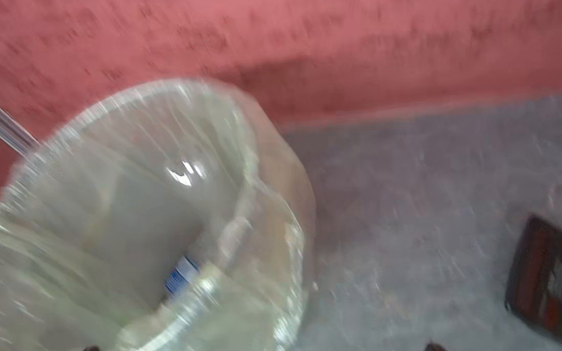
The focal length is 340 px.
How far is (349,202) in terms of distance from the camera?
1.788 feet

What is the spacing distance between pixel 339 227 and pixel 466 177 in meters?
0.193

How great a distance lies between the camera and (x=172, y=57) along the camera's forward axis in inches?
22.60

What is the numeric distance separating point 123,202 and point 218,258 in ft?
0.841

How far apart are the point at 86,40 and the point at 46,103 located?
0.225 metres

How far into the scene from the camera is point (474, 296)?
0.435 meters

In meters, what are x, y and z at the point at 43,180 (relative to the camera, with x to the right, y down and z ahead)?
(-0.249, 0.005, 0.343)

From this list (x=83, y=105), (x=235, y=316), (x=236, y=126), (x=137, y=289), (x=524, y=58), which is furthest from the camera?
(x=83, y=105)

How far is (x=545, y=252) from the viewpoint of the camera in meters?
0.414

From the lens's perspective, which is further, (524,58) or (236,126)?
(524,58)

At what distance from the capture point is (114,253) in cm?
41.6

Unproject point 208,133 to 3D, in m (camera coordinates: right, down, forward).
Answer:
(-0.080, -0.043, 0.370)

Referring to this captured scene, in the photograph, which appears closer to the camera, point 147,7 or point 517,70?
point 147,7

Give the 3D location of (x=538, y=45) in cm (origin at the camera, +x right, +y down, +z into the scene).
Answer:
(36.6, -17.4, 52.3)

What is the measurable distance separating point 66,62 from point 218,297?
58.2 cm

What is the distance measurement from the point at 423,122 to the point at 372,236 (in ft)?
0.701

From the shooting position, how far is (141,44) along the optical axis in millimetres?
557

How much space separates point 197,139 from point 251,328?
0.694ft

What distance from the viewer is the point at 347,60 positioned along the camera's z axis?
0.559 metres

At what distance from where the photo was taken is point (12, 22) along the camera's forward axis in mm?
542

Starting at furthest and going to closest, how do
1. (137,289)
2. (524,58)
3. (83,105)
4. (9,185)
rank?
(83,105) → (524,58) → (137,289) → (9,185)

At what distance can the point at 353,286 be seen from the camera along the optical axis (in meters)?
0.475

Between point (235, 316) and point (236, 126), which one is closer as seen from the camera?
point (235, 316)
